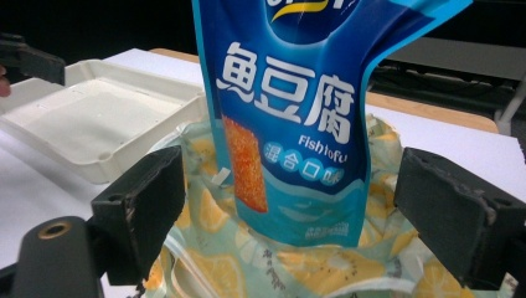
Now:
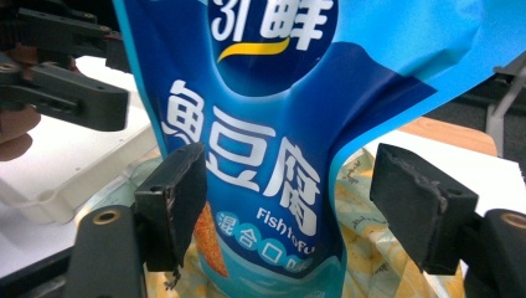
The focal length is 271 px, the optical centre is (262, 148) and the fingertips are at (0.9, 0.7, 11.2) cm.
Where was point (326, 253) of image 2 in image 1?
[354, 171]
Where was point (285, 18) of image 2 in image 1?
out of view
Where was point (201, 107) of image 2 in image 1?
[254, 61]
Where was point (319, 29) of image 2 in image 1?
out of view
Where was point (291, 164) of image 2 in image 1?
[329, 92]
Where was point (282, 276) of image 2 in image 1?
[318, 192]
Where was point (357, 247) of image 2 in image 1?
[374, 199]
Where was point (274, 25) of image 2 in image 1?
out of view
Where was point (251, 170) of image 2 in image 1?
[294, 105]
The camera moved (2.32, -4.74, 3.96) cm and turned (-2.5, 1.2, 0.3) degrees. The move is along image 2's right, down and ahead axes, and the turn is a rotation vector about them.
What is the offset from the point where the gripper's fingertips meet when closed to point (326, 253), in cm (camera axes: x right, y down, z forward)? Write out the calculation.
In image 1: (354, 171)
Lens distortion: small
Without the rotation = (354, 171) rotated by (2.5, -1.2, -0.3) degrees = (348, 159)
Shift in y = 159 - 253 = -94 px
Pixels from centre = 159 - 148 = 11 px
Depth = (focal length * move down - pixels from centre * move ahead) / shift = (271 * (-4.74) - 11 * 3.96) / (-94) = (-1284.54 - 43.56) / (-94) = -1328.1 / (-94) = 14.1 cm
Right of the camera = (x - centre x) * depth / focal length = (326 - 262) * 14.1 / 271 = 3.3 cm
Down from the camera = (y - centre y) * depth / focal length = (253 - 148) * 14.1 / 271 = 5.5 cm
Offset = (right, down, depth) - fingertips = (3.3, 5.5, 14.1) - (0.9, 0.7, 11.2) = (2.4, 4.8, 2.9) cm
If I closed now, would that point be between the fingertips? no
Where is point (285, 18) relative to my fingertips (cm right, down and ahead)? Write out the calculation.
In image 1: out of view, so can't triangulate
Estimated depth ~ 10.6 cm
Right of the camera = (x - centre x) * depth / focal length = (285 - 262) * 10.6 / 271 = 0.9 cm
Down from the camera = (y - centre y) * depth / focal length = (18 - 148) * 10.6 / 271 = -5.1 cm
Offset = (right, down, depth) - fingertips = (0.9, -5.1, 10.6) - (0.9, 0.7, 11.2) = (0.0, -5.8, -0.6) cm
If I closed now, would that point be between the fingertips? no
